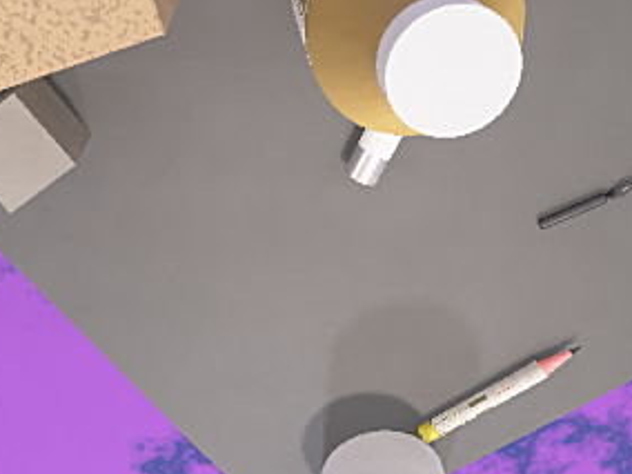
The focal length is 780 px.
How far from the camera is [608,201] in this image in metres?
0.353

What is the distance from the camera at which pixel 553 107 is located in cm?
33.2

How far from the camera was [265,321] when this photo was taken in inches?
14.42

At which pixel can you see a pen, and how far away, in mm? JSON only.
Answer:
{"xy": [492, 397], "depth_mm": 386}

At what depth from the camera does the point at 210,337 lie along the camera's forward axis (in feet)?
1.206

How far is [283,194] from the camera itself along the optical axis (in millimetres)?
338

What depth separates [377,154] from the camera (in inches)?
12.54

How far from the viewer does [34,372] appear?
0.369m

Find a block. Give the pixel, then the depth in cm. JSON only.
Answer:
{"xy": [21, 143], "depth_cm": 28.2}

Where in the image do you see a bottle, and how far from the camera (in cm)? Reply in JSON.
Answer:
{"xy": [408, 18], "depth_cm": 17.8}

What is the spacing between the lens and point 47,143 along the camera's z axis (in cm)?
28.3
